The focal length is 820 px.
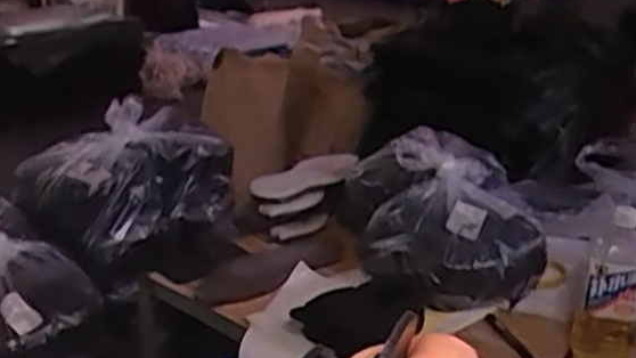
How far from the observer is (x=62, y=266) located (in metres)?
1.46

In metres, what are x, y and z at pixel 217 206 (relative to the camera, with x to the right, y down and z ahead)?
(-0.213, 0.059, 1.728)

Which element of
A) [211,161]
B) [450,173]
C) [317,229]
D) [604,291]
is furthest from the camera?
[211,161]

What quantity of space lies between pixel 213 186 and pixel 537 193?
667 millimetres

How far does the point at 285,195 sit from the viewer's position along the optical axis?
1508 mm

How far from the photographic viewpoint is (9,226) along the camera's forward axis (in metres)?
1.50

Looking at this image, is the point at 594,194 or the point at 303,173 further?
the point at 303,173

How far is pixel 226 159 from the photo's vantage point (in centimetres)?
169.1

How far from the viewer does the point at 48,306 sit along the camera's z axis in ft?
4.51

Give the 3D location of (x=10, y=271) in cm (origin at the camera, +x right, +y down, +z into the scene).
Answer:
(-52.2, 15.8, 139.6)

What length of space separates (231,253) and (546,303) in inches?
21.54

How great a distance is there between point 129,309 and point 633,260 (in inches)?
35.68

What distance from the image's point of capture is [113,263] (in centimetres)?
153.8

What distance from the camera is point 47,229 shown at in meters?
1.55

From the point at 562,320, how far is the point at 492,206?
214 mm

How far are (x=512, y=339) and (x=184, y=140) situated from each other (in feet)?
2.52

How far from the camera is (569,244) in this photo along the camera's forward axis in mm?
1487

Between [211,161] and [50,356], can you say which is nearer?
[50,356]

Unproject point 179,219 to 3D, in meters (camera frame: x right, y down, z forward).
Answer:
(-0.276, 0.081, 1.633)

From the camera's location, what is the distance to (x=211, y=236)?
1628 mm

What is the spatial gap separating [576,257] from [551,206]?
0.12 meters

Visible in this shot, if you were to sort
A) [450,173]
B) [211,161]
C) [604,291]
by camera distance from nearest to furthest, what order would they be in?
[604,291] → [450,173] → [211,161]
